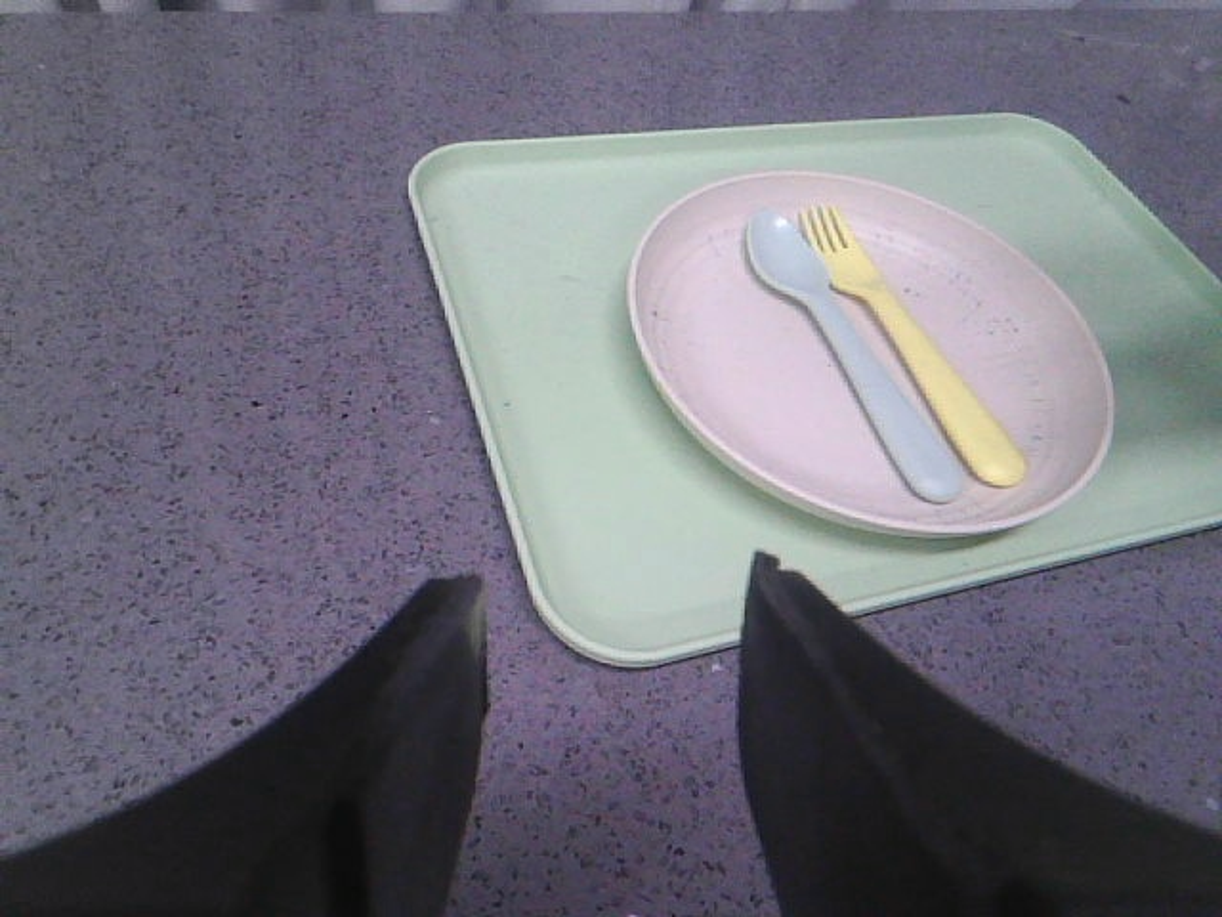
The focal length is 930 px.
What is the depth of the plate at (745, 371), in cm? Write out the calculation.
True span ≈ 19.4 cm
Edge pixels: (643, 242), (1095, 469)
Span in pixels = √((1095 - 643)² + (469 - 242)²) = 506 px
Distance from the camera = focal length · true span / span in pixels = 930 · 19.4 / 506 = 35.7 cm
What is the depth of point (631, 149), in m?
0.466
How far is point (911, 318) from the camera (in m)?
0.409
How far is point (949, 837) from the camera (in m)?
0.064
